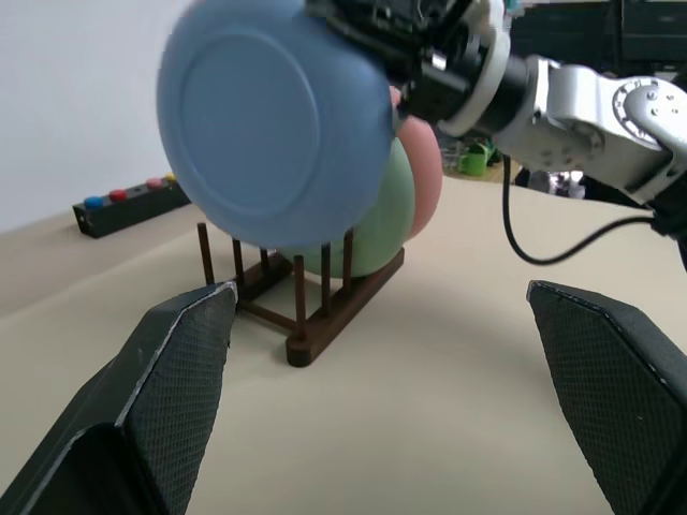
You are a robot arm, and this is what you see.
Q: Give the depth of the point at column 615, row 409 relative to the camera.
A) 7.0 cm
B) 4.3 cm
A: A
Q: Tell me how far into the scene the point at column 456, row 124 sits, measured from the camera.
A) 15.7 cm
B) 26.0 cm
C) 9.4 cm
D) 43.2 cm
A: B
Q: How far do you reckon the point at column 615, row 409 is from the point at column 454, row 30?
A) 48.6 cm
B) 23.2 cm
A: B
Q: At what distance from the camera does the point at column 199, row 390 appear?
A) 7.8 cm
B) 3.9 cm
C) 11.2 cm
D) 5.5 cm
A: A
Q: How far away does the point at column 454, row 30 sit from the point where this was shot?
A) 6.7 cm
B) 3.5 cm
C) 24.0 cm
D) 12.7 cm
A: C
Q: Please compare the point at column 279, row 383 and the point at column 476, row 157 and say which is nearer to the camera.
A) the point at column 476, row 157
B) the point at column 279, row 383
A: B
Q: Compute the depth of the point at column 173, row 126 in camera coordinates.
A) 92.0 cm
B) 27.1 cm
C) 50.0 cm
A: B
